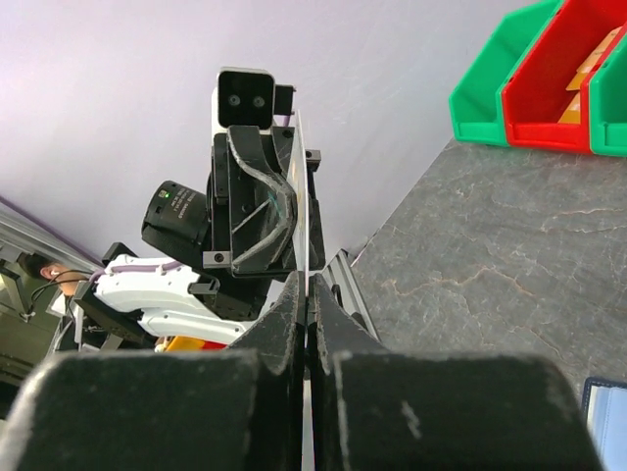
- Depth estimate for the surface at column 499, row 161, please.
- 52.0 centimeters
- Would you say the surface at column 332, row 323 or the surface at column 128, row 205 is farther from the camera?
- the surface at column 128, row 205
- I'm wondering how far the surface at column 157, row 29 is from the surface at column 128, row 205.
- 31.1 centimeters
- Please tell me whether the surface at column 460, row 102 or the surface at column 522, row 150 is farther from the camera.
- the surface at column 460, row 102
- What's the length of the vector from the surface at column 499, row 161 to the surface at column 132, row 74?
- 58.7 centimeters
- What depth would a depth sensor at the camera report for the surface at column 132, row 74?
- 63.0 centimeters
